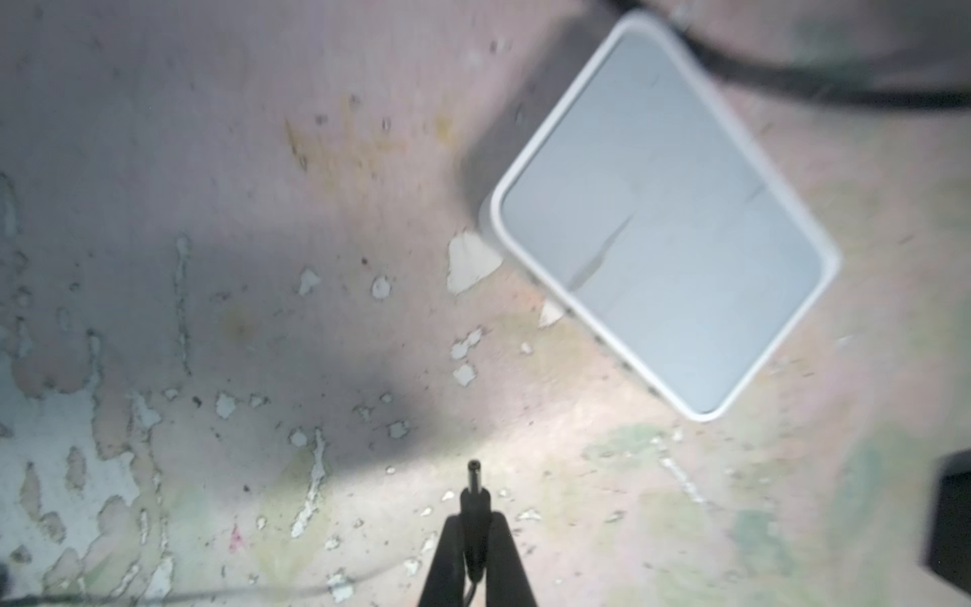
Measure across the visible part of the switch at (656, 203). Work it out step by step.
Real span: about 10.4 cm
Edges: (553, 108), (791, 329)
Apparent span = sqrt((791 - 553)^2 + (329 - 108)^2) = 325 px
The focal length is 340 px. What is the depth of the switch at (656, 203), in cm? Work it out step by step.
Distance = focal length * real span / apparent span = 340 * 10.4 / 325 = 10.9 cm
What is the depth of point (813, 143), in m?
0.128
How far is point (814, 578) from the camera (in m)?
0.167
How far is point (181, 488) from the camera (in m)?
0.116
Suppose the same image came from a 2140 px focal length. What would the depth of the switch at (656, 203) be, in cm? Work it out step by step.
Distance = focal length * real span / apparent span = 2140 * 10.4 / 325 = 68.5 cm
